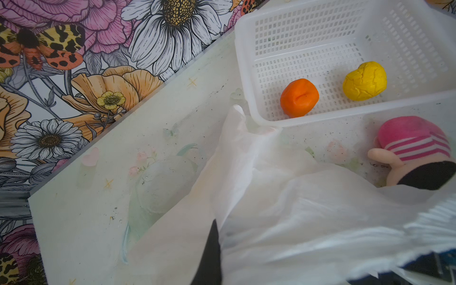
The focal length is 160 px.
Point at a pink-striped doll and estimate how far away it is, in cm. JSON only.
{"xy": [410, 160], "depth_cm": 26.7}
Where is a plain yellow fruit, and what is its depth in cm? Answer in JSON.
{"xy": [364, 82], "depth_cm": 31.7}
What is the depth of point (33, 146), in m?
0.387
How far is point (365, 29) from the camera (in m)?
0.395
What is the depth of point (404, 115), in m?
0.341
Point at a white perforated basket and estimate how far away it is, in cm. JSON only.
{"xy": [312, 40], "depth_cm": 41.2}
